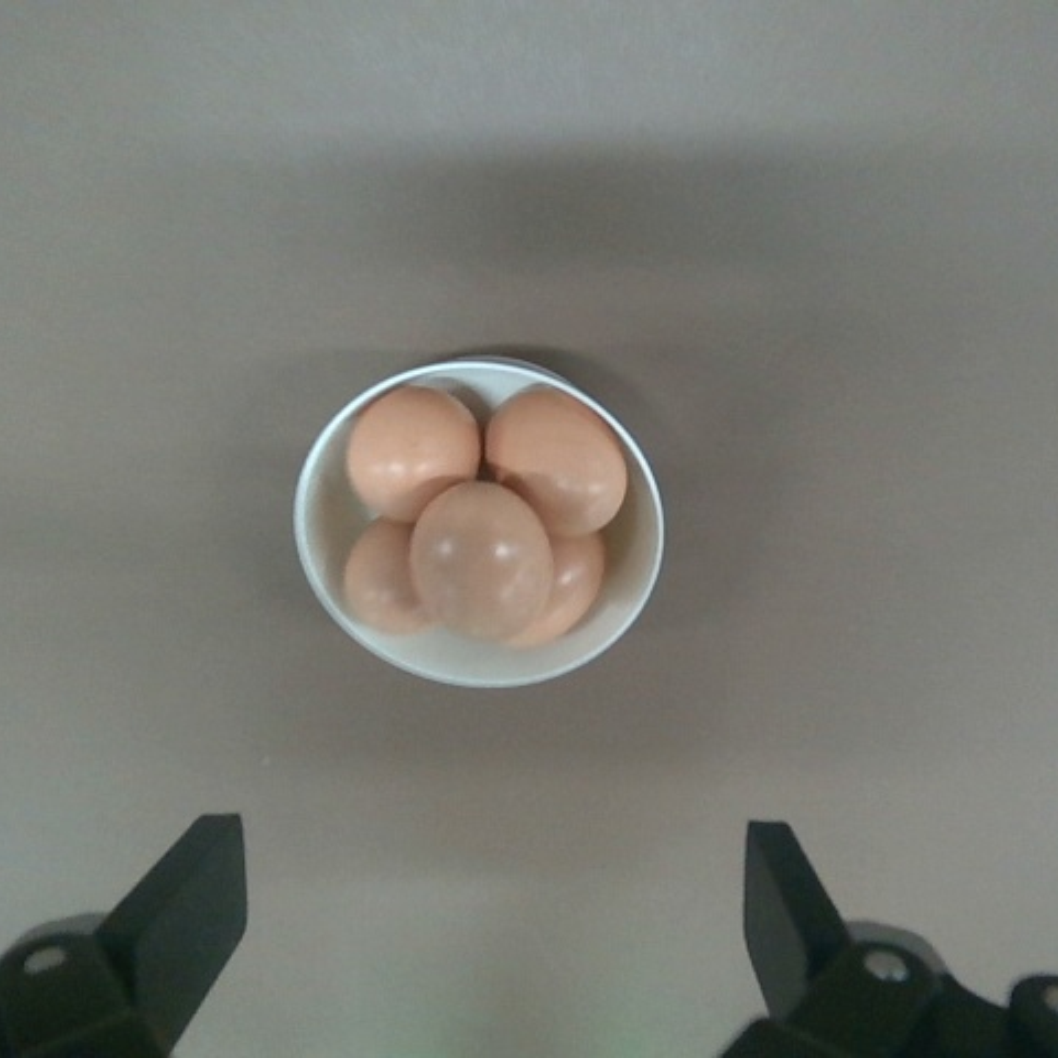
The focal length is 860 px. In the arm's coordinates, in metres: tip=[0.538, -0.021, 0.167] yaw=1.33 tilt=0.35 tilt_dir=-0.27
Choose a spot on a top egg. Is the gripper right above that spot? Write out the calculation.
Top egg: pixel (481, 558)
Where the gripper would land: (522, 575)
Error right in the picture ≈ -0.012 m
Error up in the picture ≈ 0.007 m
Picture right, in the arm's axes = (cos(yaw), sin(yaw)) = (cos(1.33), sin(1.33)) = (0.238, 0.971)
Picture up, in the arm's axes = (-sin(yaw), cos(yaw)) = (-0.971, 0.238)
Move = error right * picture right + error up * picture up = -0.012 * (0.238, 0.971) + 0.007 * (-0.971, 0.238) = (-0.010, -0.010) m
Target = tip + move = (0.538, -0.021) + (-0.010, -0.010) = (0.528, -0.031) m
Length of the move = sqrt((-0.010)^2 + (-0.010)^2) = 0.014 m
Lined up (within 0.02 m)? 0.014 < 0.02, so yes
